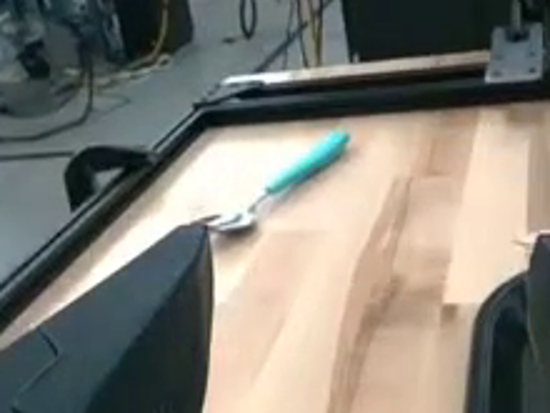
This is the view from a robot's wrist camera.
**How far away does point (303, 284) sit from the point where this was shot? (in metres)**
0.51

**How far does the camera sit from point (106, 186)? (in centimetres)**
69

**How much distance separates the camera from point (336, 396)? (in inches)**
16

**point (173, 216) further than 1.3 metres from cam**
no

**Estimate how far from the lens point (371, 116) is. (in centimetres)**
76

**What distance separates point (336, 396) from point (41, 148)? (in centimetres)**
334

